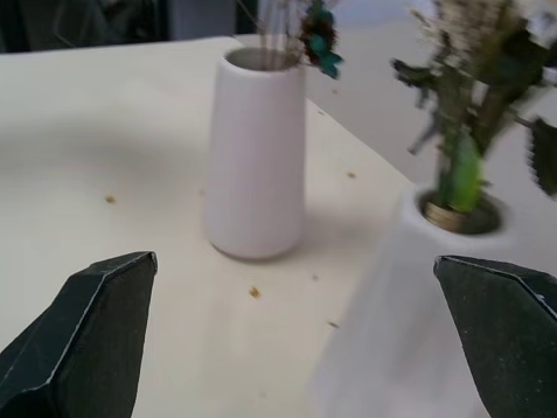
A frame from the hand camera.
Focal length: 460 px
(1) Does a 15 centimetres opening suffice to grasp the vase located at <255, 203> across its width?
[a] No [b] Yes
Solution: b
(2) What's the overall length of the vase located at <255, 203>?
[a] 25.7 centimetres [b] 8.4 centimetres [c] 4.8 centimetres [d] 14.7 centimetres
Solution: d
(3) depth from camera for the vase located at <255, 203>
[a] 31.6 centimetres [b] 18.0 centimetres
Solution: a
